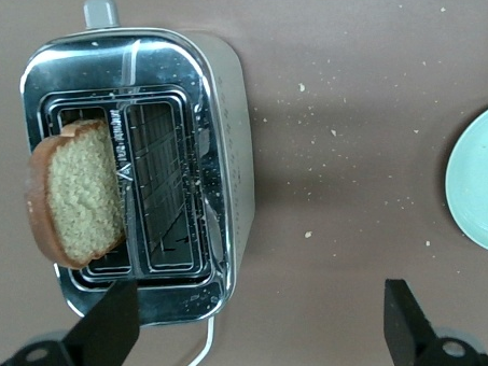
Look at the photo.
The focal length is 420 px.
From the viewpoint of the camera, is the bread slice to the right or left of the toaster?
left
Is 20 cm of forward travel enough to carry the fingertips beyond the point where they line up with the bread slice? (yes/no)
yes
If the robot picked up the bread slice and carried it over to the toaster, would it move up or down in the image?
up
